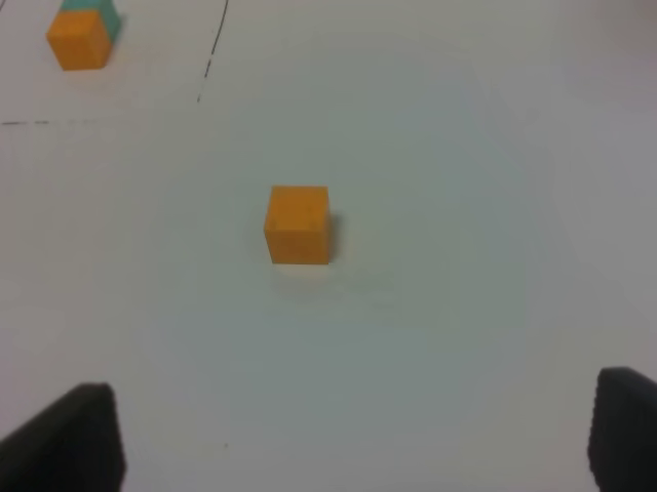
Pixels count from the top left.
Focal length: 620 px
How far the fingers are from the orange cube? Roughly 296 millimeters.
